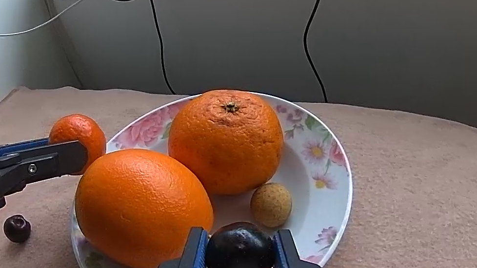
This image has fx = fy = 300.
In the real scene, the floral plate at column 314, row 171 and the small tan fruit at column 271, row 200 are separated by 0.036 m, point to point.
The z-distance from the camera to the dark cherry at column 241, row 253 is 0.105 m.
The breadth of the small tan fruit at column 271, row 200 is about 0.024 m.
